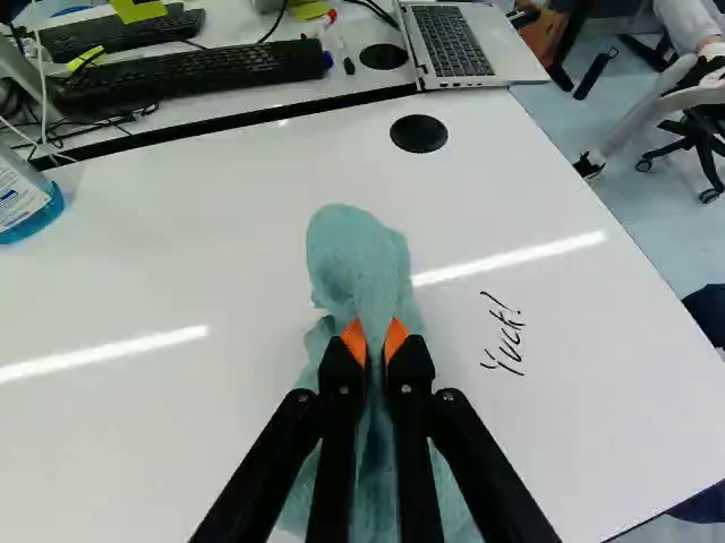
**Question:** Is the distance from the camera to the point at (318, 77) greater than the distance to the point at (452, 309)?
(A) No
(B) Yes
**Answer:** (B) Yes

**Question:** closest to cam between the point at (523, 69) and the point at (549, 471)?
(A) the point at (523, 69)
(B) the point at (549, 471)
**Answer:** (B) the point at (549, 471)

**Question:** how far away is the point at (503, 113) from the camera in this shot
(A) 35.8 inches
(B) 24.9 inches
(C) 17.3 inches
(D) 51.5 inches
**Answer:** (C) 17.3 inches

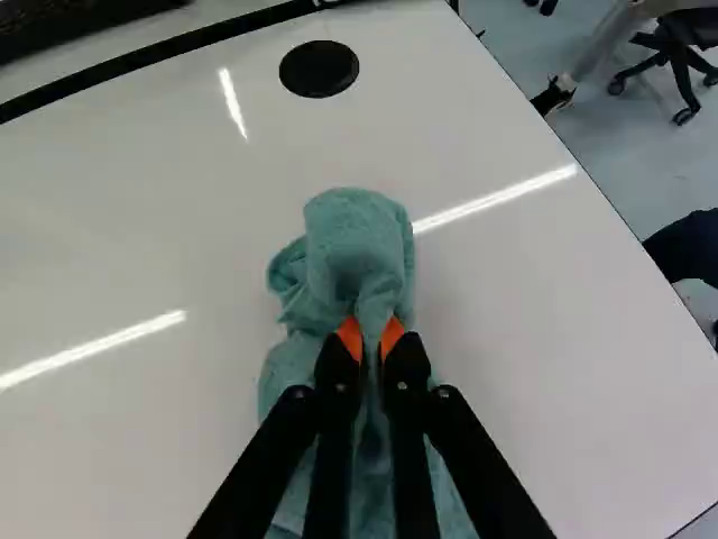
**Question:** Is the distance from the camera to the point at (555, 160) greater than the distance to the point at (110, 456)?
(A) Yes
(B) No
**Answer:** (A) Yes

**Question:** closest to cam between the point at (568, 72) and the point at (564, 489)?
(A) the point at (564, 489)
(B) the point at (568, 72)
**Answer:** (A) the point at (564, 489)

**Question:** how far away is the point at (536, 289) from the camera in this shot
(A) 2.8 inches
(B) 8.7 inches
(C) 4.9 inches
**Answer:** (B) 8.7 inches

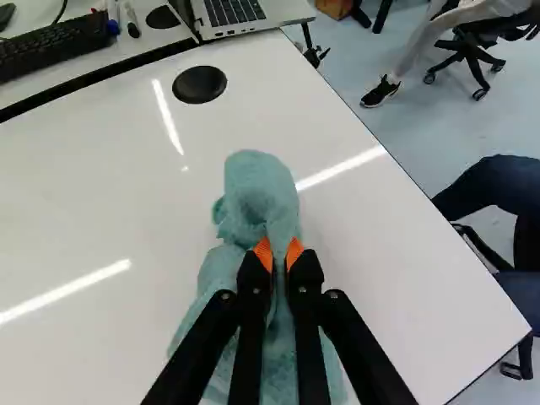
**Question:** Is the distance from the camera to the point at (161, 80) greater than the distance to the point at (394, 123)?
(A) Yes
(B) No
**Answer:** (B) No

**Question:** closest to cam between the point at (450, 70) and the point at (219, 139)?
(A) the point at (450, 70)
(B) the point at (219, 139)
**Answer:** (B) the point at (219, 139)

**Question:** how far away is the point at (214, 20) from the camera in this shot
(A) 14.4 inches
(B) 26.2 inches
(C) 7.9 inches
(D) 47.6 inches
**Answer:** (A) 14.4 inches

